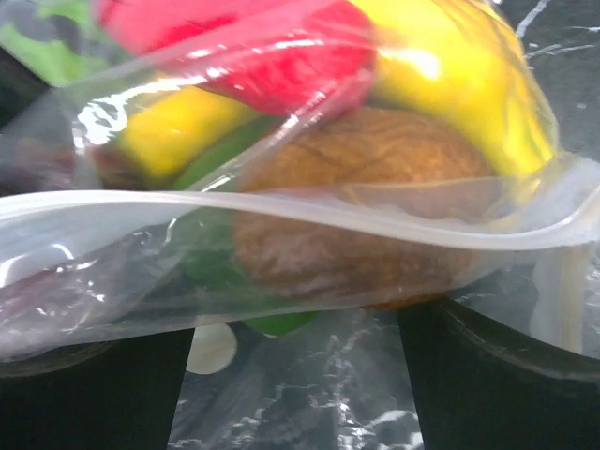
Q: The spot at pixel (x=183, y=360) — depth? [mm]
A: 130
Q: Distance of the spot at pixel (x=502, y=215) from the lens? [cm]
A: 10.1
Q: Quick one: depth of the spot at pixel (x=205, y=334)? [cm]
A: 22.1
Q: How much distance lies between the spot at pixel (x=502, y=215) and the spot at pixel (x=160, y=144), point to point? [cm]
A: 8.5
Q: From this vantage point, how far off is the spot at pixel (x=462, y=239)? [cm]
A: 9.5
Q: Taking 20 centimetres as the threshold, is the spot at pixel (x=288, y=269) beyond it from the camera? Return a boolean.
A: False
